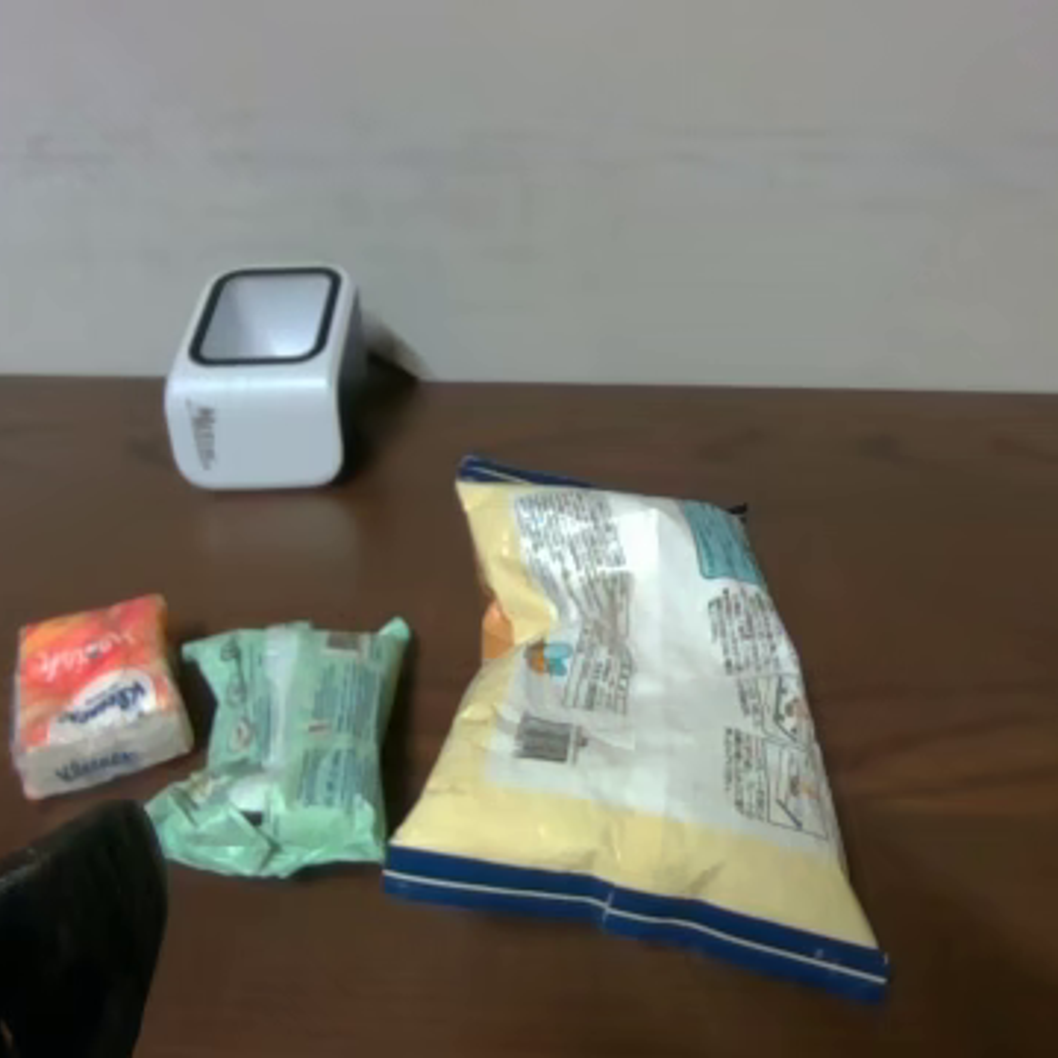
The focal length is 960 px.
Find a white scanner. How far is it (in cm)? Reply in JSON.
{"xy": [263, 374], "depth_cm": 47.7}
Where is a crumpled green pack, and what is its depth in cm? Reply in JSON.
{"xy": [286, 745], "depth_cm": 29.7}
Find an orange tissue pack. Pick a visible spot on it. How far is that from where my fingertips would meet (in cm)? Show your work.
Where the fingertips would meet: at (627, 875), depth ≈ 9.5 cm
Orange tissue pack: at (95, 697), depth ≈ 32.1 cm
Forward = object depth - fingertip depth = 32.1 - 9.5 = 22.6 cm
Right of the fingertips ≈ -18.0 cm
Down from the fingertips ≈ 2.4 cm
Straight-line distance = √(forward² + right² + down²) = √(22.6² + (-18.0)² + 2.4²) = 29.0 cm
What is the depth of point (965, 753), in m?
0.33
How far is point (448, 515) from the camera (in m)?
0.48
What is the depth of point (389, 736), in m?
0.34
